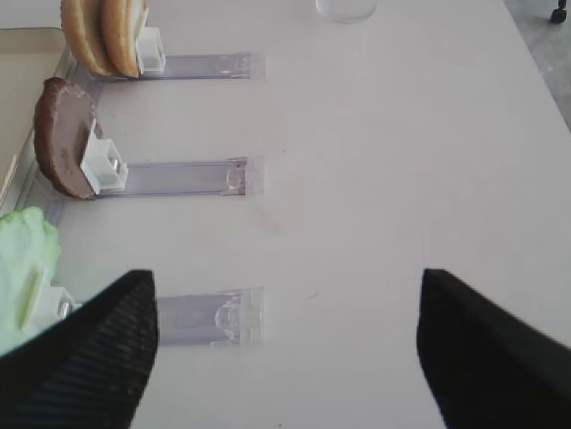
Along the camera's viewing axis, the lettuce at <5, 282> is 272mm out.
Checking pixel <264, 270> against pixel <284, 419>, the one with less depth is pixel <284, 419>.
Pixel <133, 141> lies at roughly 437mm from the camera.
When pixel <209, 286> and pixel <505, 333> are compared by camera distance, the farther is pixel <209, 286>.
